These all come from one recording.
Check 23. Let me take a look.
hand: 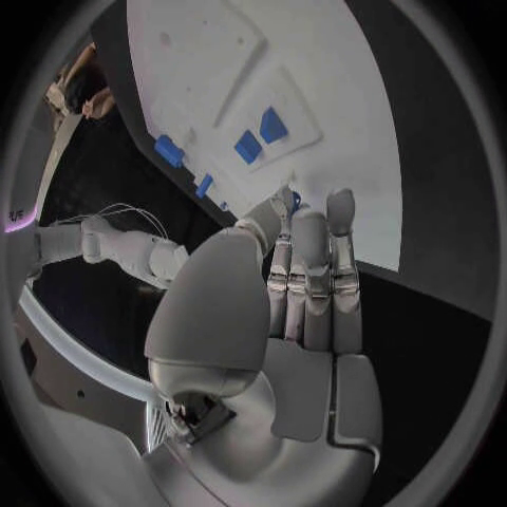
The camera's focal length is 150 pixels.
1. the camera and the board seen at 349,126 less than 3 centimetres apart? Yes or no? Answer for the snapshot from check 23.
no
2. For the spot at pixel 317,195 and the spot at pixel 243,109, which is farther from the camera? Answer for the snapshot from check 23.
spot at pixel 317,195
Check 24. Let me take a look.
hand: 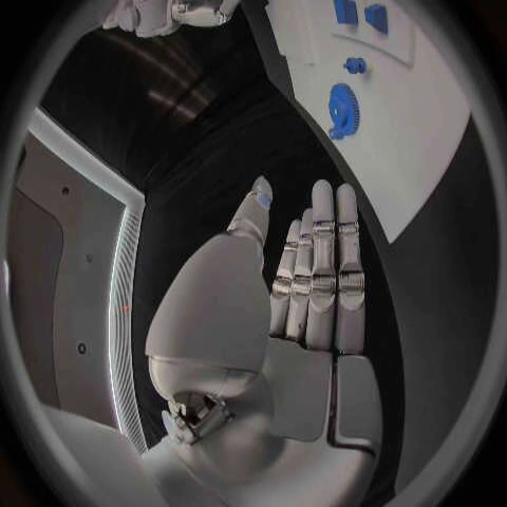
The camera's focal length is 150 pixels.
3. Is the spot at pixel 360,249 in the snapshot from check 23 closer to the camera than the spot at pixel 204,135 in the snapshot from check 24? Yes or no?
yes
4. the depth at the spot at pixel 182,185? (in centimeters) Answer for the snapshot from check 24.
144.3
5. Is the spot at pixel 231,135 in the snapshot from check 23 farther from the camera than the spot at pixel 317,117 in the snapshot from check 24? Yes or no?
no
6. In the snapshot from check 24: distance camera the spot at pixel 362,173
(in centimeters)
17.0
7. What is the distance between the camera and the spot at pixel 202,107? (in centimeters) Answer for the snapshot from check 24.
118.2
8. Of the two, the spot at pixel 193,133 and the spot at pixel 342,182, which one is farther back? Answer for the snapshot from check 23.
spot at pixel 193,133
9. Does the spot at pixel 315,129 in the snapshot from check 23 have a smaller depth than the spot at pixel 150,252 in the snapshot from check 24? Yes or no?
yes
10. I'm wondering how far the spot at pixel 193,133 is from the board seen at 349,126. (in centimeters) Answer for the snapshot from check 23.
20.6
